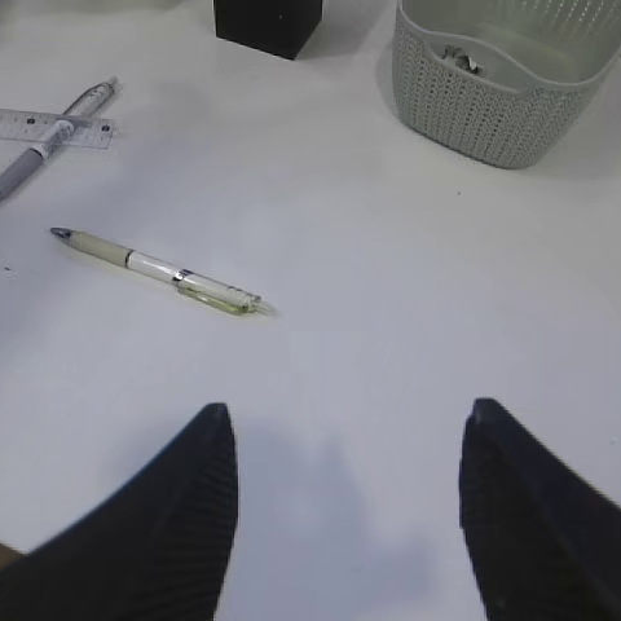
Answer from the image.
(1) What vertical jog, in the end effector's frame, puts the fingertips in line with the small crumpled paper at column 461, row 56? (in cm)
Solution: up: 3.7
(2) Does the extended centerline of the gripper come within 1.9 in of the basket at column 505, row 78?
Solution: no
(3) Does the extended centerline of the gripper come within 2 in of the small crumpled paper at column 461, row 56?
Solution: no
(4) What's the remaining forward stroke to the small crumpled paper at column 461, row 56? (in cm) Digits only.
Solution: 34.4
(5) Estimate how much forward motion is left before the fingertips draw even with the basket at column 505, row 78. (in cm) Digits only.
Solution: 33.6
